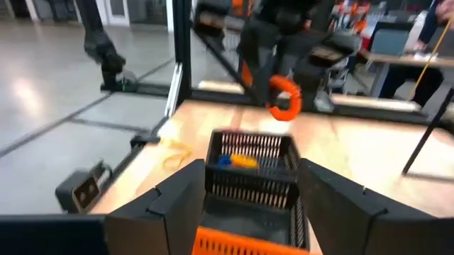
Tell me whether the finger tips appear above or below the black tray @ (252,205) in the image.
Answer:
Above.
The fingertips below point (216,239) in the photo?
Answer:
No.
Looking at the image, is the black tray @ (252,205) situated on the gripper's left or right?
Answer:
right
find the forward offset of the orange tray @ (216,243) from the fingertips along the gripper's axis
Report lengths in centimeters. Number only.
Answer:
9.2
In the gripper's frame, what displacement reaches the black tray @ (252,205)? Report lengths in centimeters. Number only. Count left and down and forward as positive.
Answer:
(-2.7, +18.1, +19.5)
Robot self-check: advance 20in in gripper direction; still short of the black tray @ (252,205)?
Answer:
No.
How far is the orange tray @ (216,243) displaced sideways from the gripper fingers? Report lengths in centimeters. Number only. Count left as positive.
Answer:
+2.3
